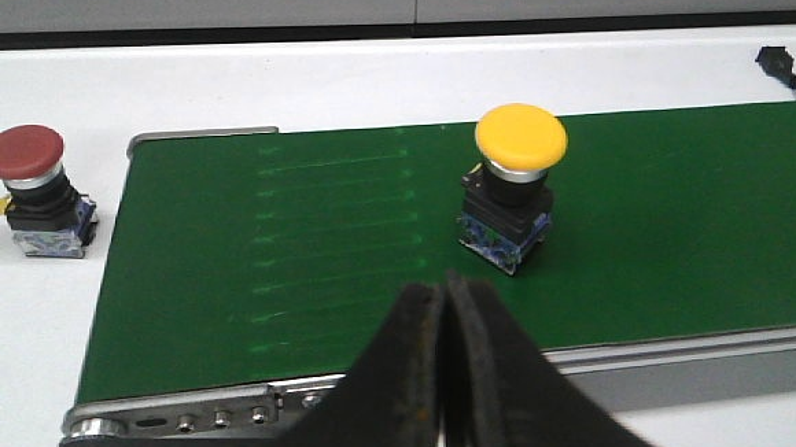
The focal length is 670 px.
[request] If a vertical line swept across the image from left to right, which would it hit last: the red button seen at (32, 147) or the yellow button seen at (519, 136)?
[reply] the yellow button
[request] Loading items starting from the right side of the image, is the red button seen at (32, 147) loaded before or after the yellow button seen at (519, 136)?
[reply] after
